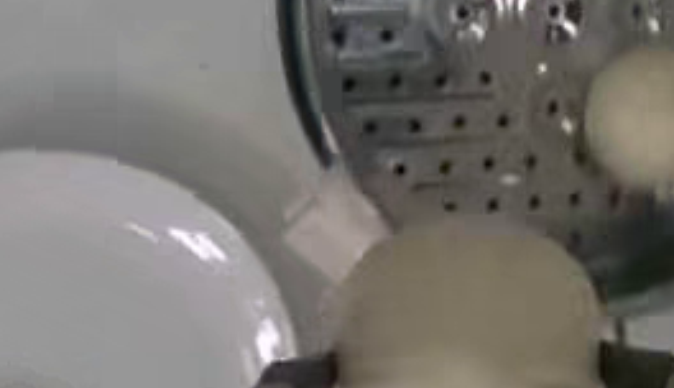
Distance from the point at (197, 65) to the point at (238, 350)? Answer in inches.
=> About 7.6 in
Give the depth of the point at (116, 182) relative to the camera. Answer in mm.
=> About 547 mm
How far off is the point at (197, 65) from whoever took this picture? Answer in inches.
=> About 22.3 in
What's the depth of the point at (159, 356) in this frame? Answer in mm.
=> About 588 mm
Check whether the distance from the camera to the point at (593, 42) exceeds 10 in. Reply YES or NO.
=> YES
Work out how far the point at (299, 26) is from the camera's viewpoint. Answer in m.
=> About 0.407 m
